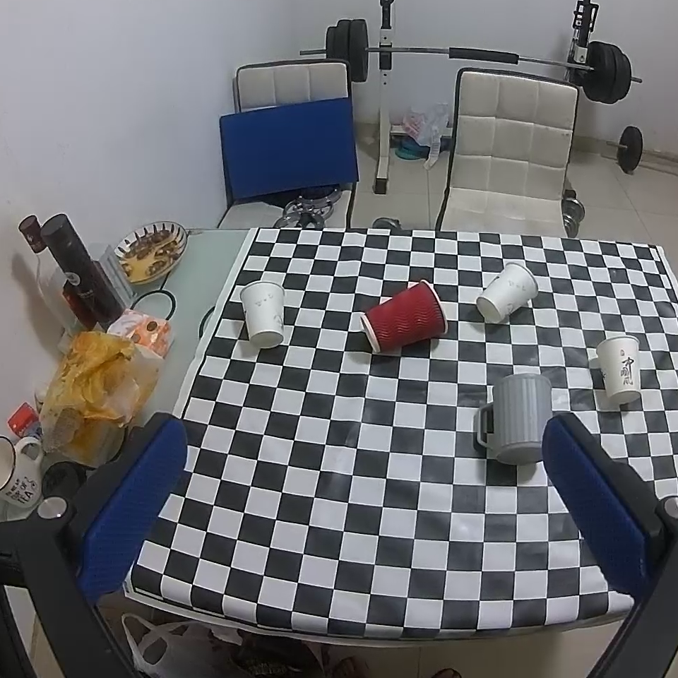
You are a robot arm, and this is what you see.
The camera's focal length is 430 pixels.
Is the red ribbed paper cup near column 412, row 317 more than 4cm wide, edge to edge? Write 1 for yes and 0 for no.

1

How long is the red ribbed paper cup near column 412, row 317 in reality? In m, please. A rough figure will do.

0.11m.

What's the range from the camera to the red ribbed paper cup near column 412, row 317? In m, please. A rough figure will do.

0.62m.

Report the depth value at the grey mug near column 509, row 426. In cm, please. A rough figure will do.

50cm.

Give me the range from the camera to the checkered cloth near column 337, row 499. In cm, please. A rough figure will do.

51cm.

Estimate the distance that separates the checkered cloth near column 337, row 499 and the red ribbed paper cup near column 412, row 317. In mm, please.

275mm.

